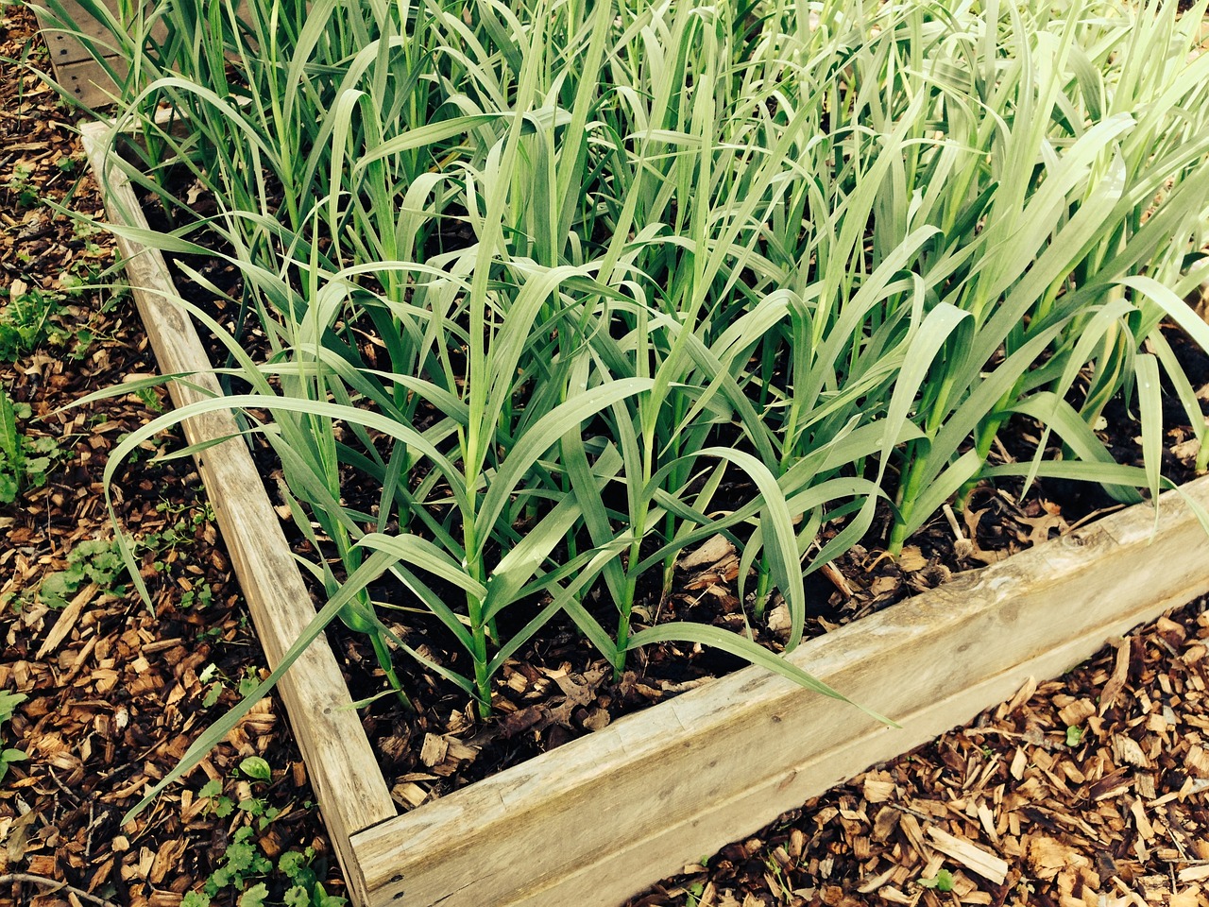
Looking at this photo, what's the depth of the small green weed located at (83, 573)?
around 1.35 m
Looking at this photo, what's the depth of the spot at (1020, 220)?
around 1.06 m
Looking at this photo, what's the depth of the spot at (49, 717)?
around 1.27 m
Looking at this photo, what's the depth of the spot at (11, 735)?
around 1.26 m
